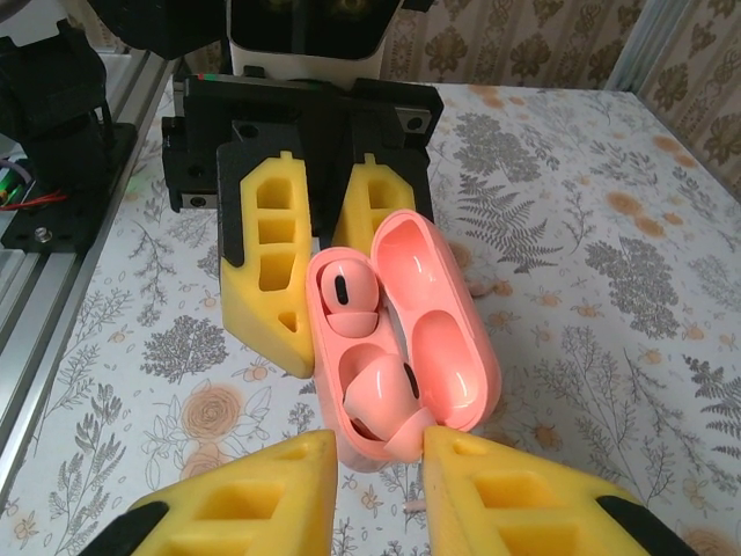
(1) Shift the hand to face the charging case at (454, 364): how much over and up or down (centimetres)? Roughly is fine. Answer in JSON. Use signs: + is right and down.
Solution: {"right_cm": 2, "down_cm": -1}
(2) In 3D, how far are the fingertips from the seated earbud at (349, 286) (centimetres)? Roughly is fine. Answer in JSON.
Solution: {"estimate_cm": 4}
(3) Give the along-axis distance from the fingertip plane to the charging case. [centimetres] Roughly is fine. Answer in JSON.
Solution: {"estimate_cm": 2}
